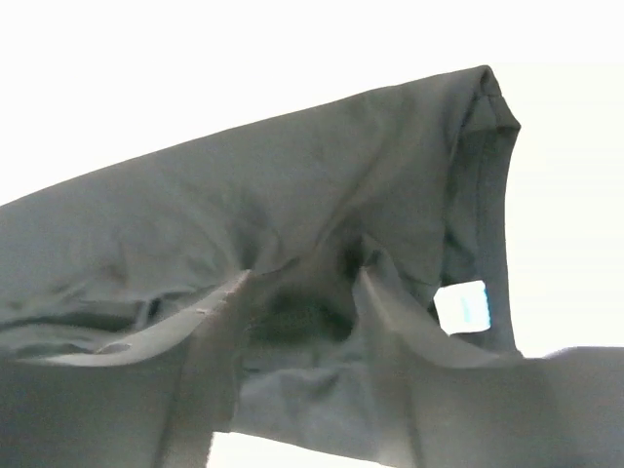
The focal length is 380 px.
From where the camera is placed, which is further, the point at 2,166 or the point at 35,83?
the point at 2,166

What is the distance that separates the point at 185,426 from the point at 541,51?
18.8 centimetres

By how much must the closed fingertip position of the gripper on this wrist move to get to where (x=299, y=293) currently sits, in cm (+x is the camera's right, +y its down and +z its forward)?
(-0.6, 1.5, 6.0)

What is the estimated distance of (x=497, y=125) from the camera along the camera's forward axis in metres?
0.163

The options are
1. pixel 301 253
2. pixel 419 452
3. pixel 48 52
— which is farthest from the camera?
pixel 48 52

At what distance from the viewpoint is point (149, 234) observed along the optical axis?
0.786 feet

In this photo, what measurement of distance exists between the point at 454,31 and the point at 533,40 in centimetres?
3.2

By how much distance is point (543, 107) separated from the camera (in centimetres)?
16.1

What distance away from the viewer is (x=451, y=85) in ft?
0.540

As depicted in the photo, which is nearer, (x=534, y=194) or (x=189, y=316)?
(x=189, y=316)

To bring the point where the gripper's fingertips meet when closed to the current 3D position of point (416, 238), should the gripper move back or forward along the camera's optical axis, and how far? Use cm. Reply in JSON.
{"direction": "forward", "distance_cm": 3.4}

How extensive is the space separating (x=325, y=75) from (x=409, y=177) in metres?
0.068

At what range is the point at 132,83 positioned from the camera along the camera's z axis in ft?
0.788

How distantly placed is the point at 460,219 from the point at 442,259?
21 mm

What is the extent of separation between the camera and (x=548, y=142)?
162 mm

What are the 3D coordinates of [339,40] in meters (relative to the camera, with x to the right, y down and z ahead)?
(0.009, -0.093, 0.185)

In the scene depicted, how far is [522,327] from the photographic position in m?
0.186

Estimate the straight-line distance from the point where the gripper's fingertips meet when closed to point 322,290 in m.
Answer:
0.058

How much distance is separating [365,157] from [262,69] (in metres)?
0.077

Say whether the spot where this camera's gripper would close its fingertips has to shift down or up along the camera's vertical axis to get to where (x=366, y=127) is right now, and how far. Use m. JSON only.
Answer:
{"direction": "up", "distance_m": 0.068}

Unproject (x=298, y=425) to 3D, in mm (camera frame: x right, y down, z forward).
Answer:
(-14, 122, 239)

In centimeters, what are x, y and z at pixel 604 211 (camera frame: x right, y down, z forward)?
(12.1, -0.9, 16.2)

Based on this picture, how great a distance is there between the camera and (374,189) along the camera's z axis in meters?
0.182

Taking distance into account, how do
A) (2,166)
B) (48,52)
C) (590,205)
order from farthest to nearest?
1. (2,166)
2. (48,52)
3. (590,205)

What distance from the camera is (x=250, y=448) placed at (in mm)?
280

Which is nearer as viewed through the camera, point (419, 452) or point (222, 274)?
point (419, 452)

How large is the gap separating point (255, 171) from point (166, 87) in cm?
8.6
